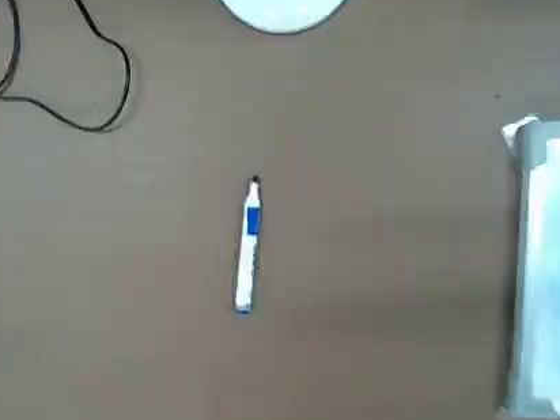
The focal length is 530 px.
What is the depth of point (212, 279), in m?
0.54
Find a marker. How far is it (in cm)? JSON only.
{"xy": [252, 200], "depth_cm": 51.7}
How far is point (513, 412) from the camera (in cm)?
53.5
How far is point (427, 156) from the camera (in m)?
0.51
